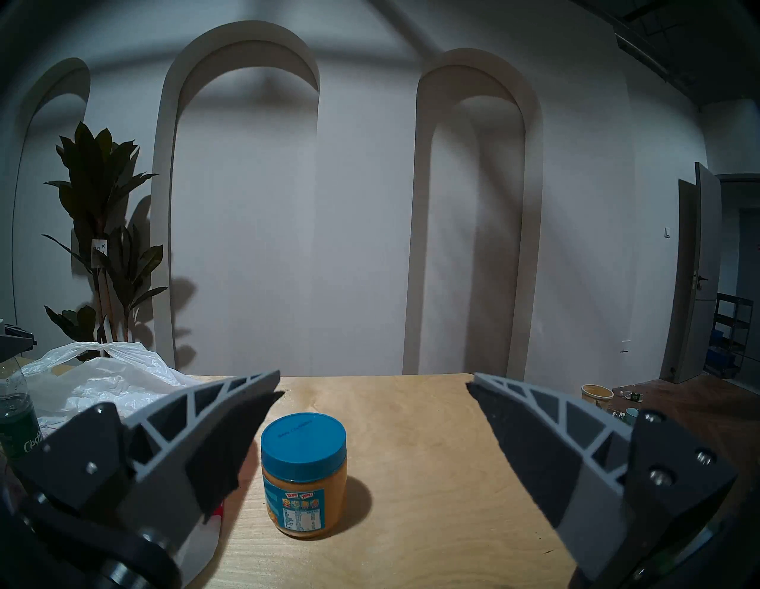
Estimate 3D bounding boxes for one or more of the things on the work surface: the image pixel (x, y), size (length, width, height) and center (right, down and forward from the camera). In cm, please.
1. peanut butter jar: [304, 455], [6.9, 6.0, 9.0], [-6.7, 16.8, 24.4] cm

